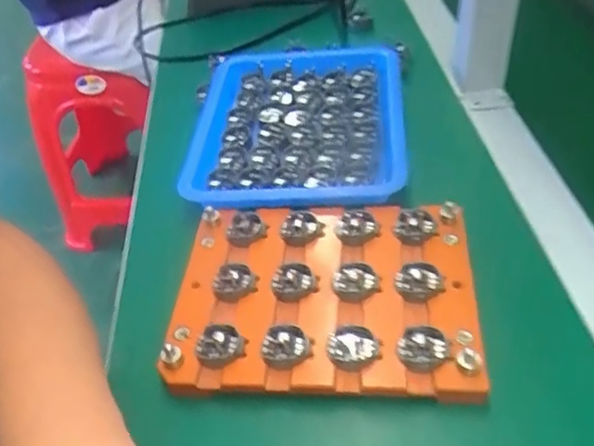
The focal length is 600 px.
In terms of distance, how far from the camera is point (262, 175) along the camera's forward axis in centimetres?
47.9

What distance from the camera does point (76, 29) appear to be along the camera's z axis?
1155mm

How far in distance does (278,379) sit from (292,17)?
1.757 ft

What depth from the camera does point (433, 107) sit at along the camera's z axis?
55.6 centimetres

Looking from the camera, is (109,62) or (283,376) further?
(109,62)

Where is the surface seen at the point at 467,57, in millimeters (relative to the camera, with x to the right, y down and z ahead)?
(232, -225, 812)

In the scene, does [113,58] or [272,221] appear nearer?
[272,221]

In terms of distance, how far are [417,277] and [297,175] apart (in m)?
0.142

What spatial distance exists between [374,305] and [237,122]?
244mm

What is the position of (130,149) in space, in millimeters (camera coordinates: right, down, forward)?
(-455, -200, 1638)

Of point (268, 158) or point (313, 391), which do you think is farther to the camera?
point (268, 158)

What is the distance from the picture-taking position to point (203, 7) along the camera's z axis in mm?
825

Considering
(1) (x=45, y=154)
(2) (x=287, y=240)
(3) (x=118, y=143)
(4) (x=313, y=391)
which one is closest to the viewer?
(4) (x=313, y=391)

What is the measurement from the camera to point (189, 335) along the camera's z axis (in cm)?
37.0

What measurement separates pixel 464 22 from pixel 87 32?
0.783 m

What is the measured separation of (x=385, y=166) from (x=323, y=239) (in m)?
0.099

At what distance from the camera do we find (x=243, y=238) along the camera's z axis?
1.403 ft

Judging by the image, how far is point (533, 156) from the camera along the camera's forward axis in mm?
482

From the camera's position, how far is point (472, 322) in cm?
36.3

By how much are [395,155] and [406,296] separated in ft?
0.519

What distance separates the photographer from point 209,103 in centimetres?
56.8

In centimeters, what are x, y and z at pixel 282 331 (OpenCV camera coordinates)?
(-0.8, 6.4, 35.6)

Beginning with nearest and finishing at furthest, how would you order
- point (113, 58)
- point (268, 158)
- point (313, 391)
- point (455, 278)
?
point (313, 391)
point (455, 278)
point (268, 158)
point (113, 58)
